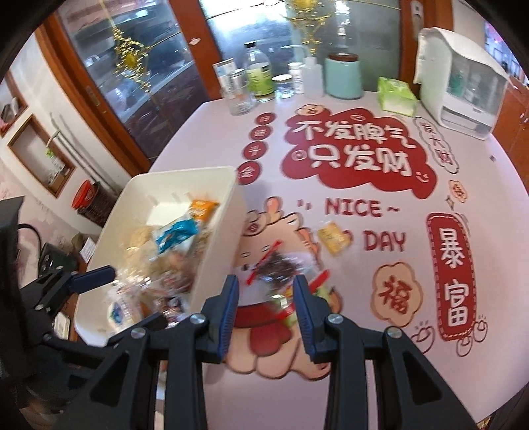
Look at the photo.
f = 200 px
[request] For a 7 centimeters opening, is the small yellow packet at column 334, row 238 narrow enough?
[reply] Yes
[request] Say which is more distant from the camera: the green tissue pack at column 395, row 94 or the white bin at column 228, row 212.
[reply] The green tissue pack
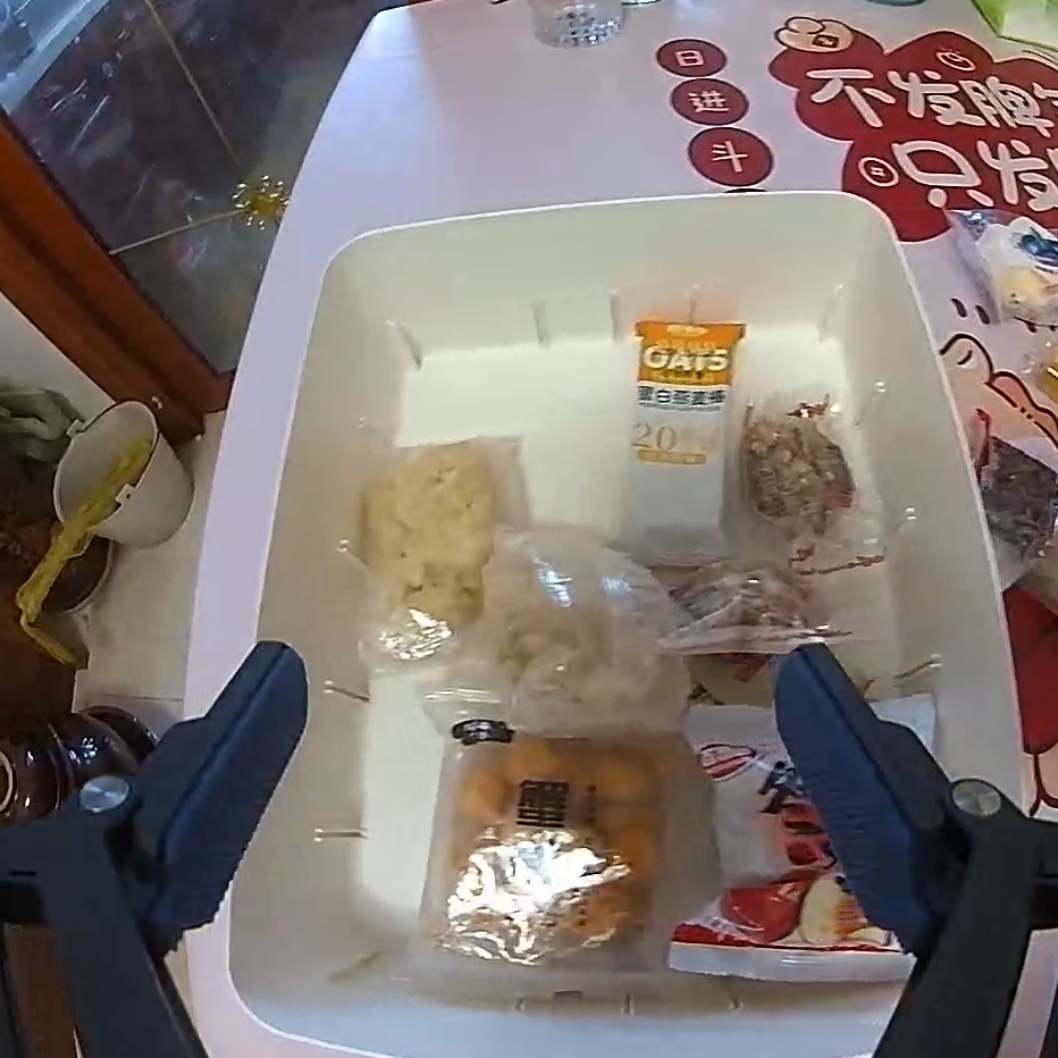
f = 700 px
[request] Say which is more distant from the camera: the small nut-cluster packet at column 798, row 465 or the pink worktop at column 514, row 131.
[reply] The pink worktop
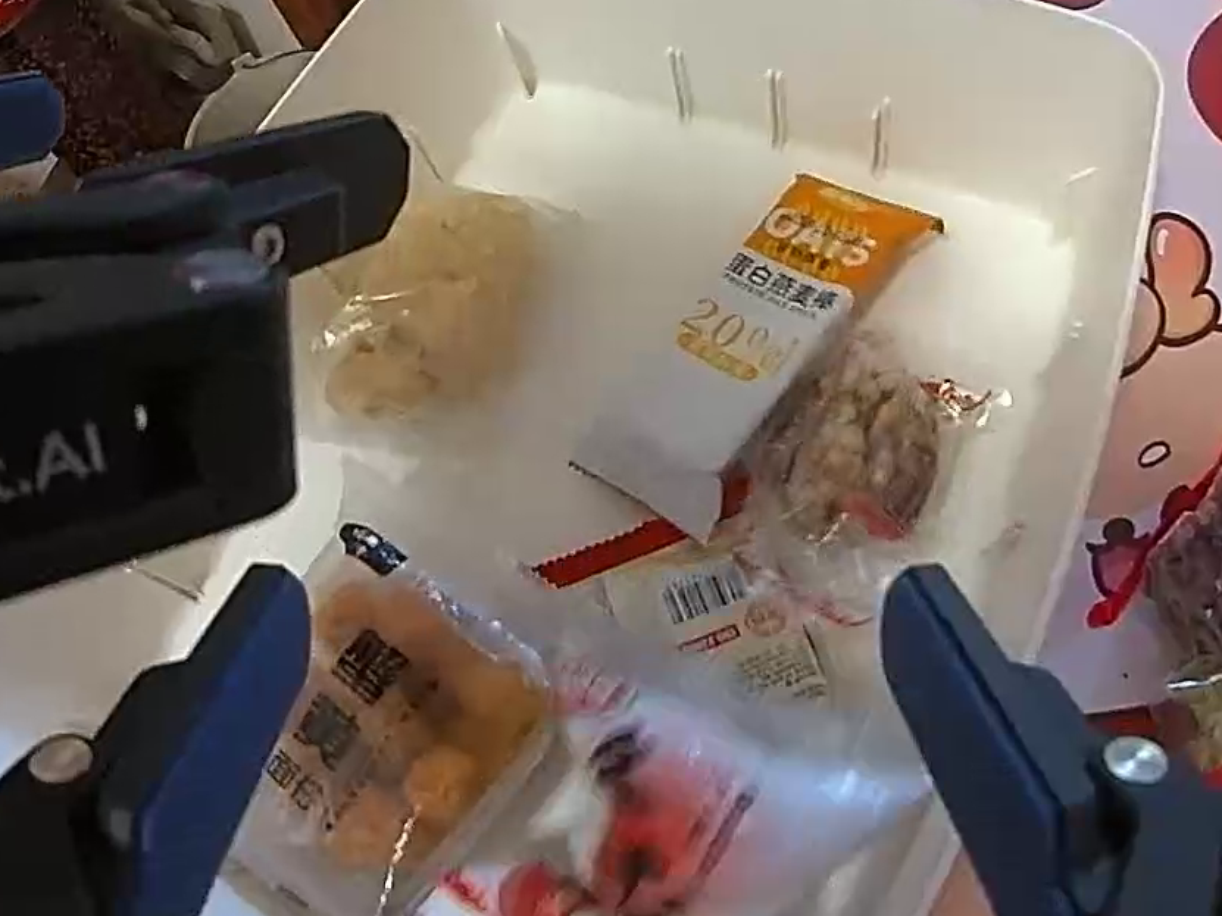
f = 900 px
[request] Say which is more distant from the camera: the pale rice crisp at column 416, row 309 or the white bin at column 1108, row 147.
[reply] The pale rice crisp
